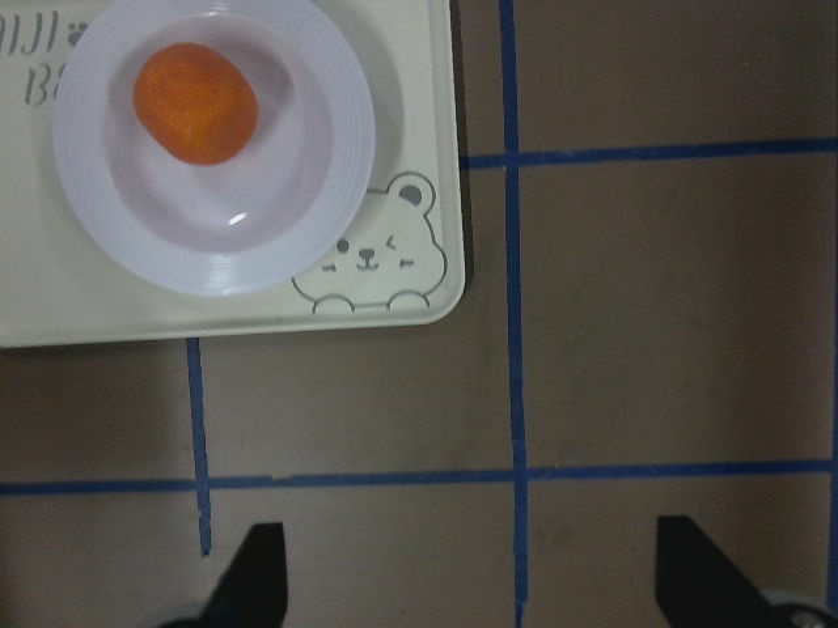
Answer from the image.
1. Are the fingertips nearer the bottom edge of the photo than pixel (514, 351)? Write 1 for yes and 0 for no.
1
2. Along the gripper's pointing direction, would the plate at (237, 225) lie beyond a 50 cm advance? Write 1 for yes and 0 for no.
0
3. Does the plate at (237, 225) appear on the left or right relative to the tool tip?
left
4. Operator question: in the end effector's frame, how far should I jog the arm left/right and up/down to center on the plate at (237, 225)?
left by 14.7 cm; up by 9.0 cm
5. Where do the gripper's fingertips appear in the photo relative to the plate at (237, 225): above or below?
below
